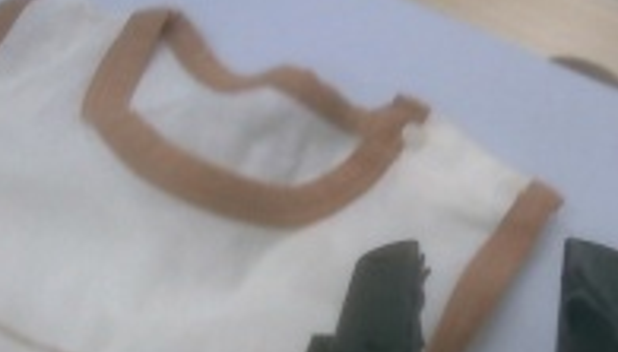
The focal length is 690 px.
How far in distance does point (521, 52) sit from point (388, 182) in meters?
0.09

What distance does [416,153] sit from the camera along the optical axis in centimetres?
23.6

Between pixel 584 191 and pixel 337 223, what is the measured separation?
8.7cm

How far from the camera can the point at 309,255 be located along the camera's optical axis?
0.21 m

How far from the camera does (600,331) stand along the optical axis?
2.96 inches

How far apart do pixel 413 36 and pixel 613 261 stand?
20.0cm

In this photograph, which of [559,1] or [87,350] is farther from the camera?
[559,1]

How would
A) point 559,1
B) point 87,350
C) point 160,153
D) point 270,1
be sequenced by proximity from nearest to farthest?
1. point 87,350
2. point 160,153
3. point 270,1
4. point 559,1

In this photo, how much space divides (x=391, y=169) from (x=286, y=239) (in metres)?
0.04

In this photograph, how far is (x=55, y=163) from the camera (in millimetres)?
230

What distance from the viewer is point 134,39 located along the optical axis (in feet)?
0.87

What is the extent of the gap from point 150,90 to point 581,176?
5.97 inches

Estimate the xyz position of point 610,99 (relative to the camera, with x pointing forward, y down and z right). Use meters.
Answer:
(0.258, -0.030, 0.117)

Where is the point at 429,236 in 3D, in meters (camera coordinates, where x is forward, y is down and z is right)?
(0.212, 0.019, 0.038)

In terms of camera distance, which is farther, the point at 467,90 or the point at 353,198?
the point at 467,90

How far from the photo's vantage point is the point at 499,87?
26.0 centimetres

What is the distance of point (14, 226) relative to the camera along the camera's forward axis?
0.702ft

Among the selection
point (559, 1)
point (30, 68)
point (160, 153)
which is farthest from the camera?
point (559, 1)

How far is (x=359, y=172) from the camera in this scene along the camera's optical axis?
0.747 ft

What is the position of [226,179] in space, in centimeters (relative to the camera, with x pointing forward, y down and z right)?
(22.6, 0.1, -2.5)

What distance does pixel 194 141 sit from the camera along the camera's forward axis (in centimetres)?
23.7

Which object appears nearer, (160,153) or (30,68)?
(160,153)

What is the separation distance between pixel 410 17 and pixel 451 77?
38mm
